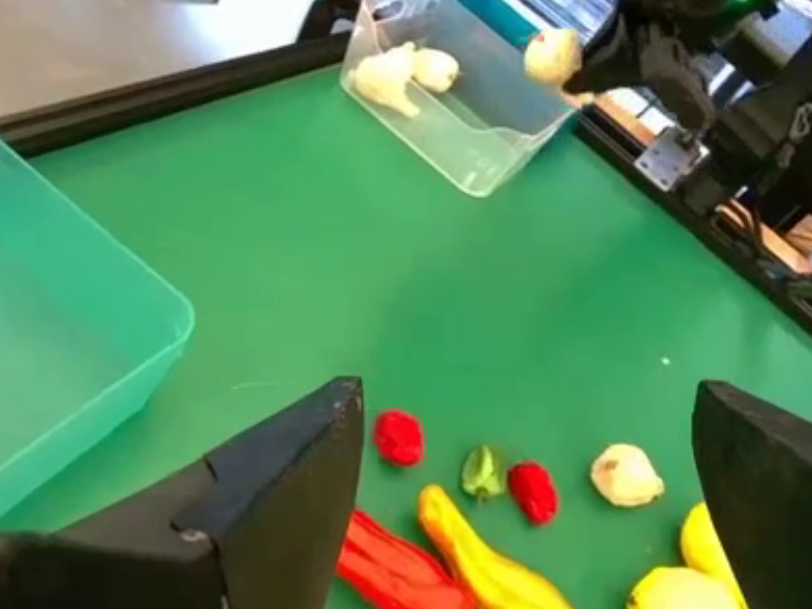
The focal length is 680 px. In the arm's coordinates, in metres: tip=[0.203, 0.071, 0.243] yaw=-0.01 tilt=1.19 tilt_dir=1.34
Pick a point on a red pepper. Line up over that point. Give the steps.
Red pepper: pixel (399, 578)
Spot straight below the gripper: below the image
Offset right in the image ≈ 0.080 m
Offset up in the image ≈ 0.067 m
Image right, in the arm's axes = (cos(yaw), sin(yaw)) = (cos(-0.01), sin(-0.01)) = (1.000, -0.010)
Image up, in the arm's axes = (-sin(yaw), cos(yaw)) = (0.010, 1.000)
Move = offset right × image right + offset up × image up = 0.080 × (1.000, -0.010) + 0.067 × (0.010, 1.000) = (0.081, 0.066) m
Target = tip + move = (0.203, 0.071) + (0.081, 0.066) = (0.284, 0.137) m
Length of the move = √(0.081² + 0.066²) = 0.104 m
Already lined up (within 0.02 m)? 0.104 ≥ 0.02, so no
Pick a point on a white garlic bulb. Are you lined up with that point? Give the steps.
White garlic bulb: pixel (553, 57)
Spot straight below the gripper: below the image
Offset right in the image ≈ 0.121 m
Offset up in the image ≈ 0.409 m
Image right, in the arm's axes = (cos(yaw), sin(yaw)) = (cos(-0.01), sin(-0.01)) = (1.000, -0.010)
Image up, in the arm's axes = (-sin(yaw), cos(yaw)) = (0.010, 1.000)
Move = offset right × image right + offset up × image up = 0.121 × (1.000, -0.010) + 0.409 × (0.010, 1.000) = (0.125, 0.408) m
Target = tip + move = (0.203, 0.071) + (0.125, 0.408) = (0.328, 0.479) m
Length of the move = √(0.125² + 0.408²) = 0.427 m
Lined up (within 0.02 m)? 0.427 ≥ 0.02, so no
